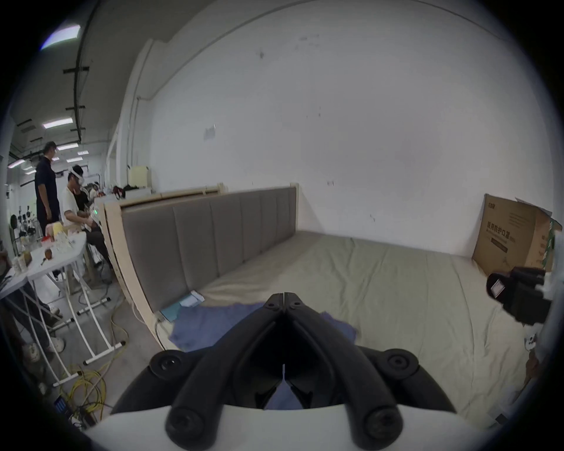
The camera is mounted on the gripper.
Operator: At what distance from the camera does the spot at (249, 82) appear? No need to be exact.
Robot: 125 cm
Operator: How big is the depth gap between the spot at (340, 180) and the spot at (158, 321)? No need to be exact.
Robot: 74 cm
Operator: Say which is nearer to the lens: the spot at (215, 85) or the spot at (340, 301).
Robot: the spot at (340, 301)
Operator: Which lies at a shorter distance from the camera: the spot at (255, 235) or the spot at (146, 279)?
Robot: the spot at (146, 279)
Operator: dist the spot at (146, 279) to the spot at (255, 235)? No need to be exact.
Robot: 56 cm
